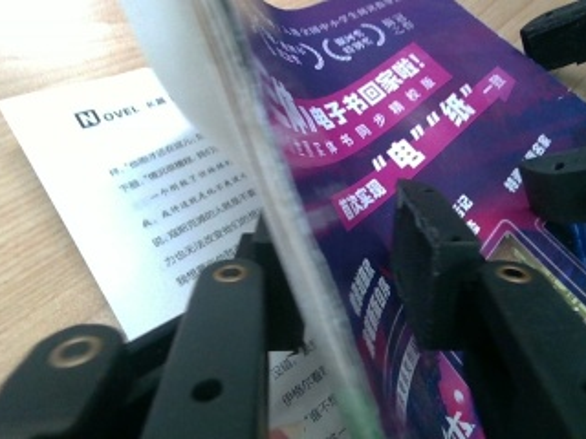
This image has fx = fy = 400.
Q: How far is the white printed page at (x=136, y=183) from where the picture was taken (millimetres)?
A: ~133 mm
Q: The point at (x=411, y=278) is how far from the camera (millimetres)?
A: ~87 mm
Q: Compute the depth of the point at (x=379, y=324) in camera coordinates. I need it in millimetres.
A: ~97 mm
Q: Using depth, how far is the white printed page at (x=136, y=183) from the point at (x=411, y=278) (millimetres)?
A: ~93 mm
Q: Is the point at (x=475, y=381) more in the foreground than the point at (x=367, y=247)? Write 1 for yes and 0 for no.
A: 1
